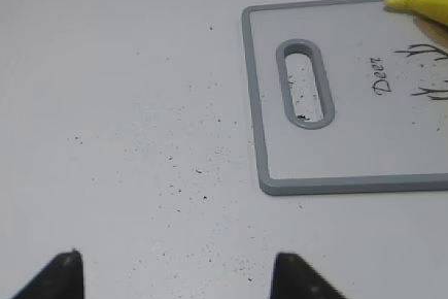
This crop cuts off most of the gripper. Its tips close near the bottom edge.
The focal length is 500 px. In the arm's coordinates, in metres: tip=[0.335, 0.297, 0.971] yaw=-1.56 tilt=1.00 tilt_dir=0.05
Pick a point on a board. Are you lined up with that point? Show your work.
Board: at (371, 181)
Spot straight below the gripper: below the image
Offset right in the image ≈ 0.135 m
Offset up in the image ≈ 0.165 m
Image right, in the arm's axes = (cos(yaw), sin(yaw)) = (cos(-1.56), sin(-1.56)) = (0.011, -1.000)
Image up, in the arm's axes = (-sin(yaw), cos(yaw)) = (1.000, 0.011)
Move = offset right × image right + offset up × image up = 0.135 × (0.011, -1.000) + 0.165 × (1.000, 0.011) = (0.166, -0.133) m
Target = tip + move = (0.335, 0.297) + (0.166, -0.133) = (0.501, 0.164) m
Length of the move = √(0.166² + (-0.133)²) = 0.213 m
Lined up (within 0.02 m)? 0.213 ≥ 0.02, so no
